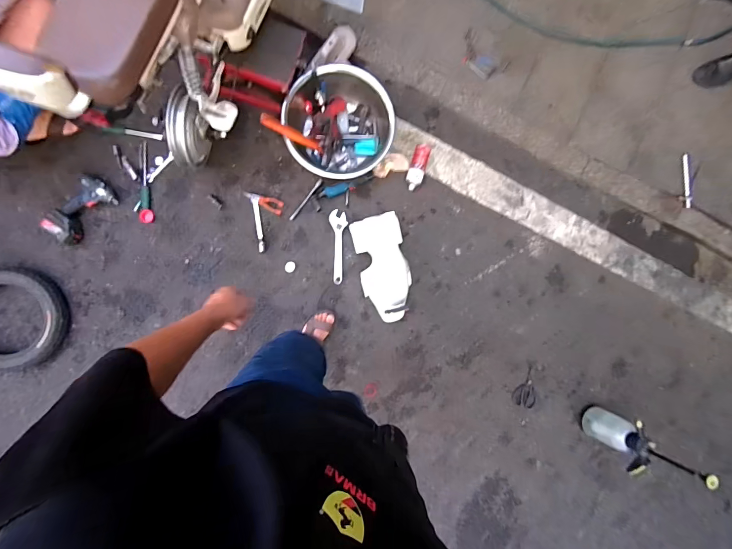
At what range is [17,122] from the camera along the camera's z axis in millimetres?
998

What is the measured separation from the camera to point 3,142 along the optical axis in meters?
0.994

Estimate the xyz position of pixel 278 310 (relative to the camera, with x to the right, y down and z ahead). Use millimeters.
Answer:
(-342, 142, 1341)

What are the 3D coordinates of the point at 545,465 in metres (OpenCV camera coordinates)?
(0.767, 0.816, 1.462)

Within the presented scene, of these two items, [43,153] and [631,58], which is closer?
[43,153]

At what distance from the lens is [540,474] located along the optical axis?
1.461 metres

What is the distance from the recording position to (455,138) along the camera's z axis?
147.4 centimetres

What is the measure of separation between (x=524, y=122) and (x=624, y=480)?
5.412 feet

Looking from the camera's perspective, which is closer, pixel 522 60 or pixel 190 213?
pixel 190 213

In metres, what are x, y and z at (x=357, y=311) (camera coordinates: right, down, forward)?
(-0.035, 0.149, 1.384)

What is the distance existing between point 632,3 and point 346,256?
1.689 metres

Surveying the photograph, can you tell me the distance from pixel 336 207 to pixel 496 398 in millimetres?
1045

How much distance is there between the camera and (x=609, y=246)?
1.520 metres

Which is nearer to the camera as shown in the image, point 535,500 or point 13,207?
point 13,207

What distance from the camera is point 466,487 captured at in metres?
1.430

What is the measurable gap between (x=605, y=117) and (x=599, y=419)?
130.2 cm

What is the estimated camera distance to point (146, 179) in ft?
4.118

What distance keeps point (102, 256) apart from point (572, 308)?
189.9 cm

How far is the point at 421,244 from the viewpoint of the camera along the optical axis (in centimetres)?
141.5

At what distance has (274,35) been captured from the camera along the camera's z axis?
1134 millimetres

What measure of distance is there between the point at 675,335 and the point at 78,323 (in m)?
2.456
